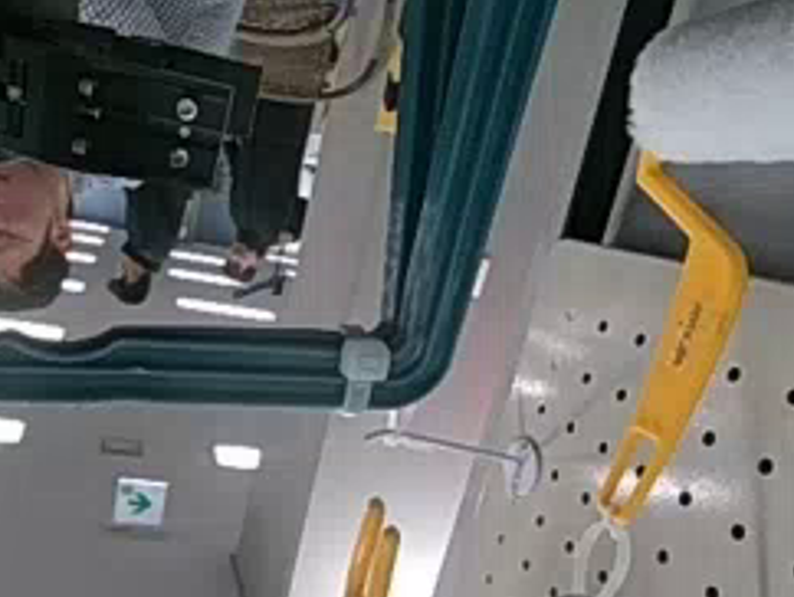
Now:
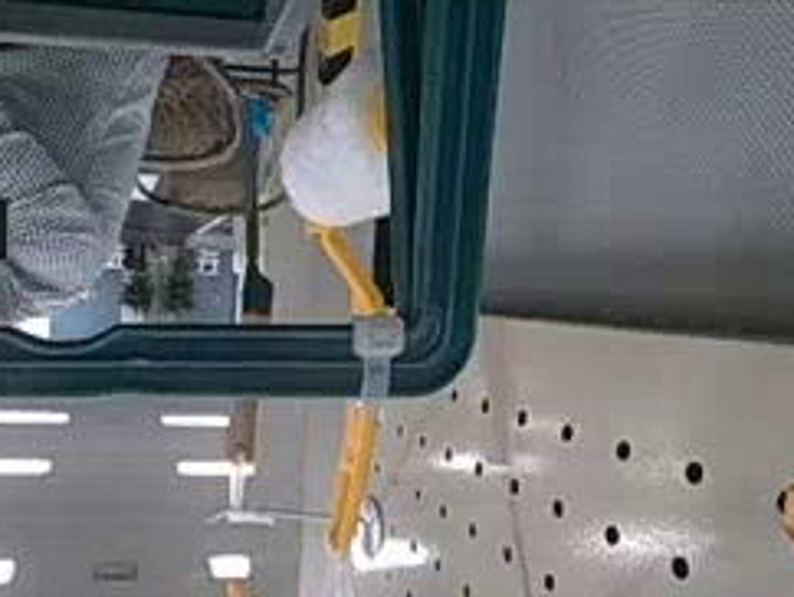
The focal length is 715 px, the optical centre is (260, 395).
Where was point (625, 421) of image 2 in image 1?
out of view
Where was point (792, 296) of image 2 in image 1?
out of view
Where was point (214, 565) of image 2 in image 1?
[219, 453]
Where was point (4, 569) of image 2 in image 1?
[13, 429]
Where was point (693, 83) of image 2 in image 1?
out of view
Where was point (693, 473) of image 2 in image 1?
out of view
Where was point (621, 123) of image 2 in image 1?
out of view
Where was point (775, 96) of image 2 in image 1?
out of view
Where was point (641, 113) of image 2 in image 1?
out of view
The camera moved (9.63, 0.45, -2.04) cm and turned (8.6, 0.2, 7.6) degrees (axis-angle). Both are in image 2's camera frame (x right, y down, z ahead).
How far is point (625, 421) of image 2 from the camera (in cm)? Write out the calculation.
Match in image 1: out of view, so can't triangulate
Depth by eye ≈ 23.1 cm
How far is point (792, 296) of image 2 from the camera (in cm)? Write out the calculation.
Match in image 1: out of view, so can't triangulate
Depth by eye ≈ 20.6 cm
